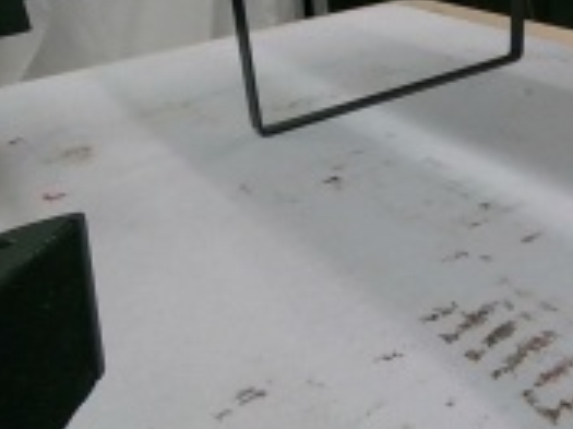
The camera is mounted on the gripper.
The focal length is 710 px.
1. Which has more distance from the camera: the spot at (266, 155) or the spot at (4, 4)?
spot at (266, 155)
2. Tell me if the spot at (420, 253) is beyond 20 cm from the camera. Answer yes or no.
Yes.
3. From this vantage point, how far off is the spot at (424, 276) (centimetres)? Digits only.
25.7
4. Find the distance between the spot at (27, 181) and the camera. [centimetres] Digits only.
38.7
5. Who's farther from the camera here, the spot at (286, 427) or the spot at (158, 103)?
spot at (158, 103)
